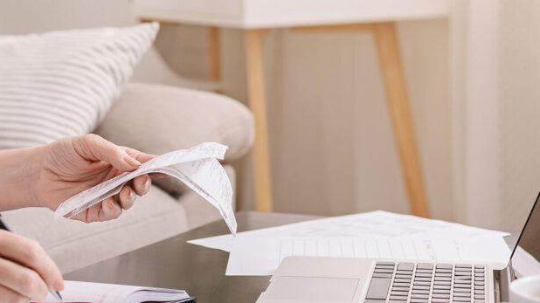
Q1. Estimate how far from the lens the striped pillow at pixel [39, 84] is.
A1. The camera is 210.0 centimeters from the striped pillow at pixel [39, 84].

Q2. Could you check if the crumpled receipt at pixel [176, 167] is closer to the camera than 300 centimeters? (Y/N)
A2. Y.

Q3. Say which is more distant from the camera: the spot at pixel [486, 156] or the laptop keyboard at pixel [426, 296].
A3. The spot at pixel [486, 156] sits farther back.

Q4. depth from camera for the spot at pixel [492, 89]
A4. Its depth is about 240.1 centimeters.

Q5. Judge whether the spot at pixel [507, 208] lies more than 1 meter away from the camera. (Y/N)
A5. Y.

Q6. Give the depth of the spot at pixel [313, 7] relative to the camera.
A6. 254.0 centimeters or so.

